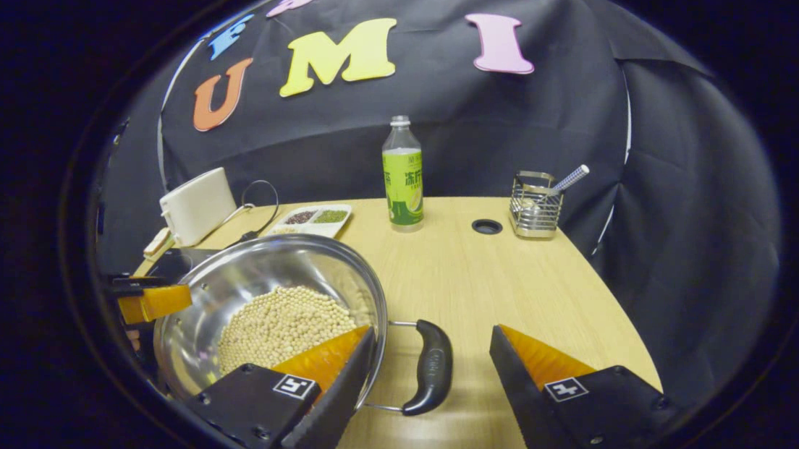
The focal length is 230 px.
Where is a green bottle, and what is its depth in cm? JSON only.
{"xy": [401, 152], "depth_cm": 32.6}
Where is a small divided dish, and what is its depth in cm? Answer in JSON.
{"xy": [298, 223], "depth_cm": 41.9}
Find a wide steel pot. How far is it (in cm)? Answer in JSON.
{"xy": [282, 260], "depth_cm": 23.6}
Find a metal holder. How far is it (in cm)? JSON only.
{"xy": [536, 199], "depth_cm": 34.8}
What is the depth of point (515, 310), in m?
0.237
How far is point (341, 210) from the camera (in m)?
0.458
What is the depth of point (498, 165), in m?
0.616
